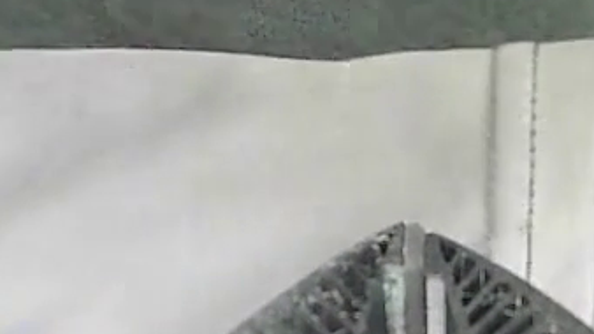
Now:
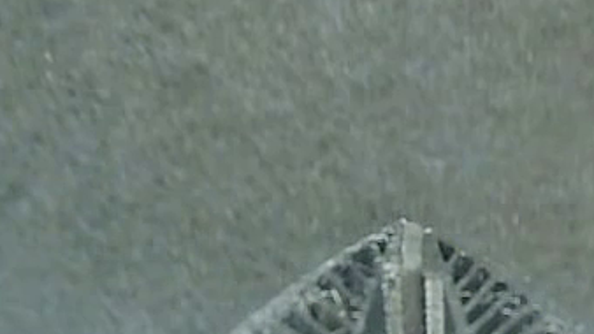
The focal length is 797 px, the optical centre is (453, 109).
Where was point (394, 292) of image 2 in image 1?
moved
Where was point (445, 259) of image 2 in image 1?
on the gripper
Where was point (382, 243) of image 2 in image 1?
moved
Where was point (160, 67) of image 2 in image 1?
out of view
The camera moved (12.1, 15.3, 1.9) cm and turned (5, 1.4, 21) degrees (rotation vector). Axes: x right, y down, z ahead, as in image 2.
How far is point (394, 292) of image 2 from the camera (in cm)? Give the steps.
Match in image 1: it moved, so can't triangulate
Estimated depth ~ 11.5 cm
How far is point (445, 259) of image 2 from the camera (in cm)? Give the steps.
Match in image 1: it moves with the camera, so can't triangulate
Estimated depth ~ 12.0 cm
